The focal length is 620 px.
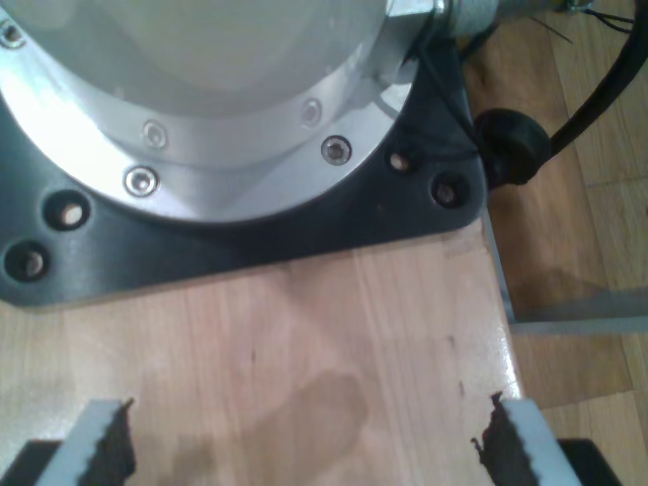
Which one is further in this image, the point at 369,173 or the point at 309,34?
the point at 369,173

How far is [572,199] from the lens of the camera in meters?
1.060

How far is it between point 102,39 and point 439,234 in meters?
0.132

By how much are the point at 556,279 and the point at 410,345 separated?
92.6 cm

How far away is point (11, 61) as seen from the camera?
0.353ft

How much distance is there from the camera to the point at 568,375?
957 millimetres

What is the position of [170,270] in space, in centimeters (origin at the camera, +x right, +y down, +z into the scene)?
(-4.5, 0.7, 17.8)

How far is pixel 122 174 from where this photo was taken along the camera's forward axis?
160 millimetres

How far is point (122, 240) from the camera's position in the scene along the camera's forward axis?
176 mm

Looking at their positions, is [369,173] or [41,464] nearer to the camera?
[41,464]

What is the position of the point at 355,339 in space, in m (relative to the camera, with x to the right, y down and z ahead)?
(0.009, 0.028, 0.186)

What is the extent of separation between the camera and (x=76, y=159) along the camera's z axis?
0.534ft

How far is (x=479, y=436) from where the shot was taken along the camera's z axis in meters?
0.187

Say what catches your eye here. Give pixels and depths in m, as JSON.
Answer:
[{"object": "wooden tabletop", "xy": [304, 334], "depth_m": 0.185}, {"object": "black plate", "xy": [253, 242], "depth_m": 0.164}]

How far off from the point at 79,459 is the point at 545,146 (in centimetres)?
15.9

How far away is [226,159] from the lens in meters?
0.126

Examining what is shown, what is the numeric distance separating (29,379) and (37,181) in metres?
0.055

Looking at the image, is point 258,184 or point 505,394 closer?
point 258,184
